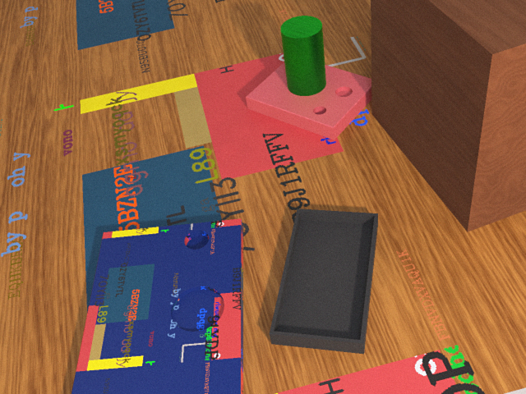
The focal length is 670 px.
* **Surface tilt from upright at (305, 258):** 90 deg
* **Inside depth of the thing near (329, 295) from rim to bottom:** 8 millimeters
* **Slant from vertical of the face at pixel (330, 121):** 89 deg
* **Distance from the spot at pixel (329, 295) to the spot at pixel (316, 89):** 184 millimeters
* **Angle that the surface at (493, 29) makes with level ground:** 0 deg
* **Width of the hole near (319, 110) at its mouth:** 10 millimeters
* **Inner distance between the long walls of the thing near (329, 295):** 48 millimeters
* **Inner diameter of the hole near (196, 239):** 16 millimeters
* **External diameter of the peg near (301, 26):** 31 millimeters
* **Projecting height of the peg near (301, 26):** 51 millimeters
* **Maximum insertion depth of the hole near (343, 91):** 4 millimeters
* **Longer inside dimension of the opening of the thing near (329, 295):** 91 millimeters
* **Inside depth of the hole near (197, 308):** 3 millimeters
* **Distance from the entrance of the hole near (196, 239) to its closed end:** 5 millimeters
